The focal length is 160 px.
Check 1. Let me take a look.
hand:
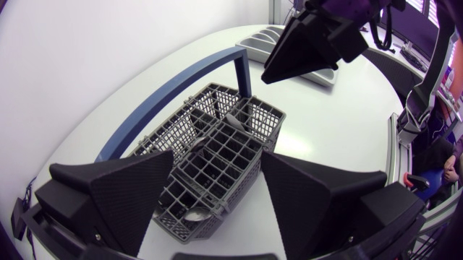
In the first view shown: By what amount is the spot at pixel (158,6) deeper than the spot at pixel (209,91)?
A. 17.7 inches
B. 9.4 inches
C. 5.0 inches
B

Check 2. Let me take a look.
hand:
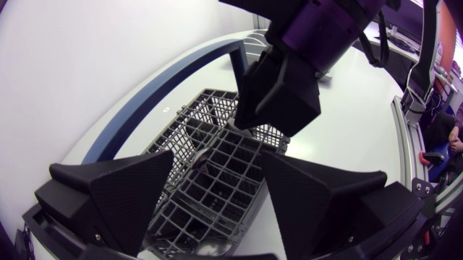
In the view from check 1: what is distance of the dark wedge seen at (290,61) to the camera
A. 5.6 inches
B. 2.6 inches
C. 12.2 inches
A

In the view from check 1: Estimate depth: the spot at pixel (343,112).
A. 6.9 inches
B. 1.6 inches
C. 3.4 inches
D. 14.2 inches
D

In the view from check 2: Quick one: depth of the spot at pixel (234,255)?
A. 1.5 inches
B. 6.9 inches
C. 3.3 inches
B

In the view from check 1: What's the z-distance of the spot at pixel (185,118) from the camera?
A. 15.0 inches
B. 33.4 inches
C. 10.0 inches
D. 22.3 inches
C

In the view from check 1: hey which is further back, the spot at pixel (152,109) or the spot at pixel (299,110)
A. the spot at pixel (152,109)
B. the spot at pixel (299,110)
B

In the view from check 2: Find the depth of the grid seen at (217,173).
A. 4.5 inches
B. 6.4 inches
B

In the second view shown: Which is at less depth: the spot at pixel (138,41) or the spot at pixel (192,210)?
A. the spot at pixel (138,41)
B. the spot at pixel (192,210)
B

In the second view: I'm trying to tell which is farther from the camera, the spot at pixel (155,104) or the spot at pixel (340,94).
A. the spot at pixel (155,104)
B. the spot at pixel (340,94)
B

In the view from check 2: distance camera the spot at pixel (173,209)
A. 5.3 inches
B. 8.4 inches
A

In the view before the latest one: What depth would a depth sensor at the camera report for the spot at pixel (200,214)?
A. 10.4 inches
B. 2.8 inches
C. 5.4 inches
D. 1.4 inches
C

